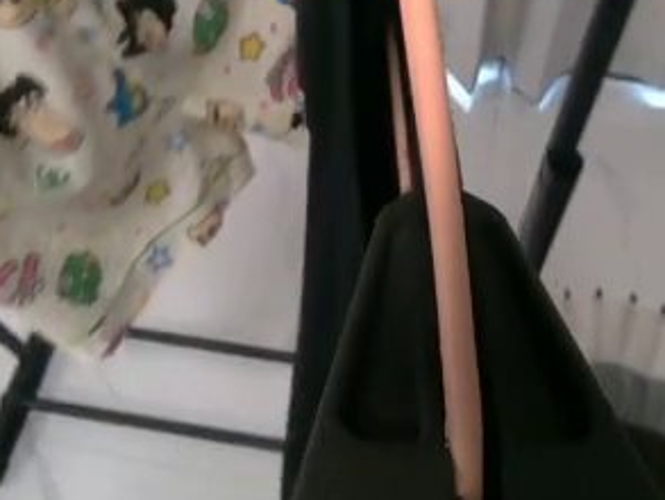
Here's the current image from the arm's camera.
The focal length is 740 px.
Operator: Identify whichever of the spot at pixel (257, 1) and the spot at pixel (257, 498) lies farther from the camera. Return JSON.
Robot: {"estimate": "spot at pixel (257, 498)"}
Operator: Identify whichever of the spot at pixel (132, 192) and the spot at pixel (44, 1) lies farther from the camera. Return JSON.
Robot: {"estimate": "spot at pixel (132, 192)"}
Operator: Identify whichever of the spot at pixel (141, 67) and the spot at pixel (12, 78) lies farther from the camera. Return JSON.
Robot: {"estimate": "spot at pixel (141, 67)"}
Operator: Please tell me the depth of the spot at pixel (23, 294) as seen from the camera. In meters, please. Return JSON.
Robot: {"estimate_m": 0.543}
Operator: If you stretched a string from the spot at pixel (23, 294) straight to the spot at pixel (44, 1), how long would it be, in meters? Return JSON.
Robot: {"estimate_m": 0.225}
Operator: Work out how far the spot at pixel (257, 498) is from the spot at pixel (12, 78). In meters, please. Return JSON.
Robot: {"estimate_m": 0.836}
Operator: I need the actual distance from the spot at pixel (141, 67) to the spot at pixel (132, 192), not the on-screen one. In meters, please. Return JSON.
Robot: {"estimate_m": 0.129}
